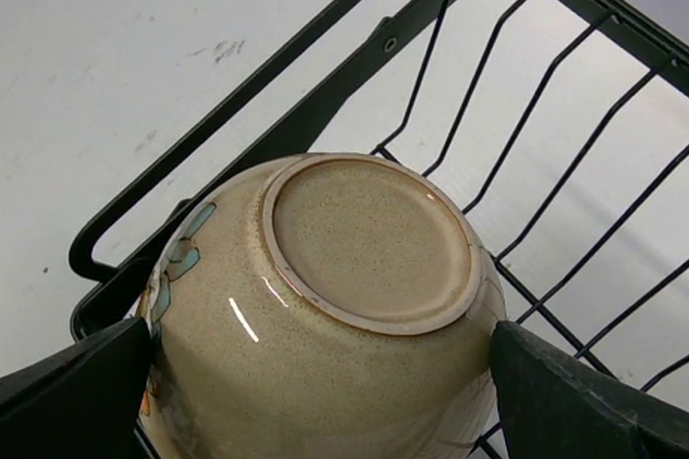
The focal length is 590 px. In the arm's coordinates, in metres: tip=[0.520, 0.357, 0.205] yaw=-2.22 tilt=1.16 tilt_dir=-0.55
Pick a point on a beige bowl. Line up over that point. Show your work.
Beige bowl: pixel (320, 307)
Where the gripper would land: (316, 333)
Error right in the picture ≈ 0.007 m
Error up in the picture ≈ 0.003 m
Picture right, in the arm's axes = (cos(yaw), sin(yaw)) = (cos(-2.22), sin(-2.22)) = (-0.605, -0.797)
Picture up, in the arm's axes = (-sin(yaw), cos(yaw)) = (0.797, -0.605)
Move = error right × picture right + error up × picture up = 0.007 × (-0.605, -0.797) + 0.003 × (0.797, -0.605) = (-0.002, -0.007) m
Target = tip + move = (0.520, 0.357) + (-0.002, -0.007) = (0.518, 0.350) m
Distance to move = √((-0.002)² + (-0.007)²) = 0.007 m
Lined up before moving (within 0.02 m)? 0.007 < 0.02, so yes
